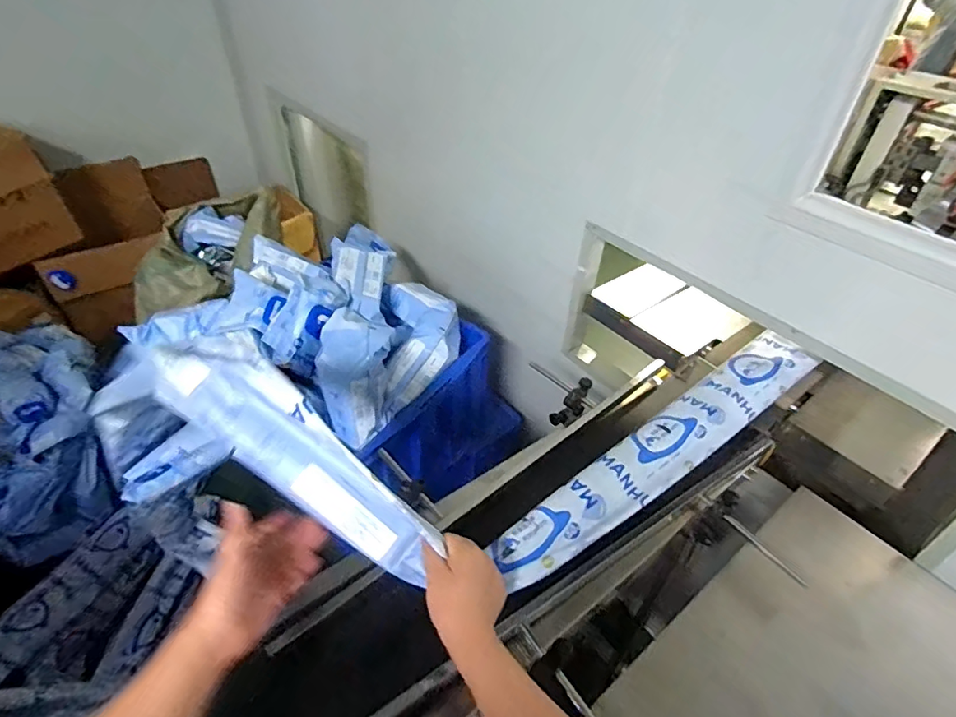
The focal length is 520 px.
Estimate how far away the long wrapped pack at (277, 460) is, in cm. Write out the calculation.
Edge pixels: (163, 345), (439, 554)
Actual size ≈ 35.2 cm
Size in the image = √((439 - 163)² + (554 - 345)²) = 346 px
Depth = focal length · actual size / size in the image = 520 · 35.2 / 346 = 52.9 cm
